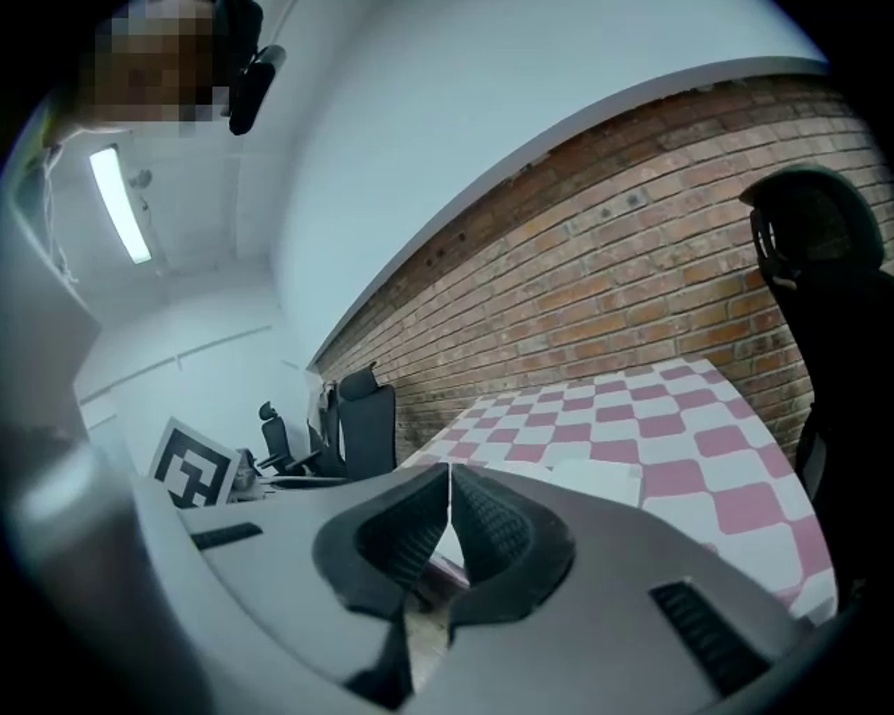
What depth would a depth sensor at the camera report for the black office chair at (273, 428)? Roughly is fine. 175 cm
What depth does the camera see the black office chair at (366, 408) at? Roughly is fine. 107 cm
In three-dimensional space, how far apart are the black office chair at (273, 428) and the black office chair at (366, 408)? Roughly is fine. 159 cm
